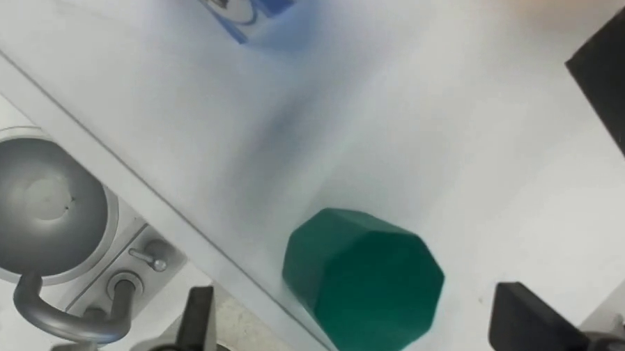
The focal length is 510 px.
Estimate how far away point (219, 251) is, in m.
0.175
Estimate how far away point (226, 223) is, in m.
0.172
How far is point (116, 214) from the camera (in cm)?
54.2
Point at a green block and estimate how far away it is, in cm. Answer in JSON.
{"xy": [361, 269], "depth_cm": 14.0}
